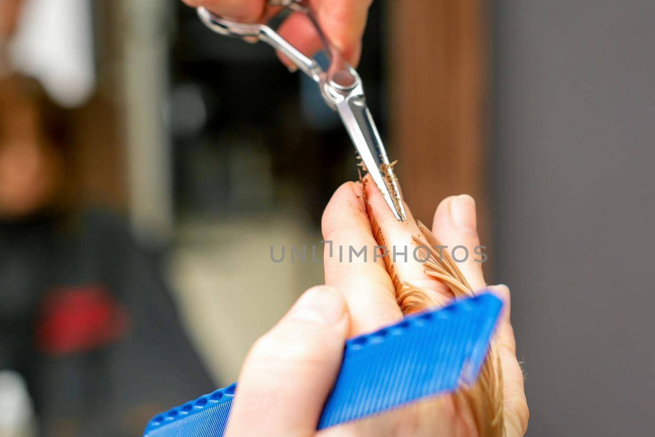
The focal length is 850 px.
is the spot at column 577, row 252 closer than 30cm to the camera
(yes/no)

No

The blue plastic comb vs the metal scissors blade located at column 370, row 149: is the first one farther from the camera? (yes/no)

No

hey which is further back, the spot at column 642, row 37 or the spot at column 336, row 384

The spot at column 642, row 37

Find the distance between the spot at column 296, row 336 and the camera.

33.0cm

